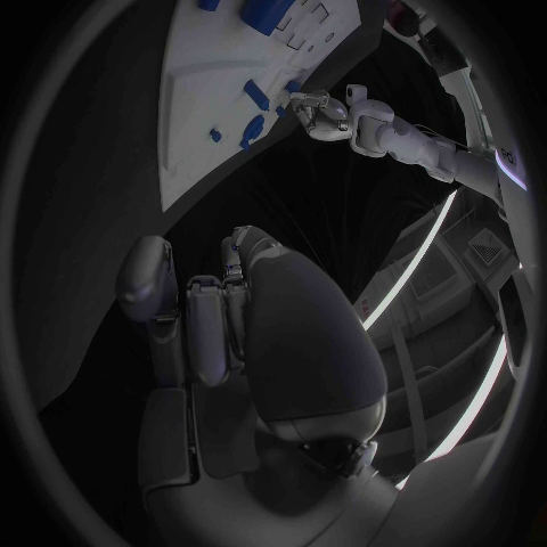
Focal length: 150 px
1. what depth is the spot at pixel 162,184 at
Reply in plain English.
Somewhere near 18.2 cm.
2. the depth at the spot at pixel 187,166? Reply in plain English.
About 20.8 cm.
3. i need the depth for the spot at pixel 194,139
Reply in plain English.
It's roughly 15.7 cm from the lens.
4. camera to the spot at pixel 147,190 distance pls
Reply in plain English.
The spot at pixel 147,190 sits about 17.1 cm away.
5. Say the depth of the spot at pixel 198,172. Reply in plain English.
Roughly 26.0 cm from the viewpoint.
6. How far is the spot at pixel 394,266 from where the picture was taken? Reply in plain English.
It's about 192.9 cm away.
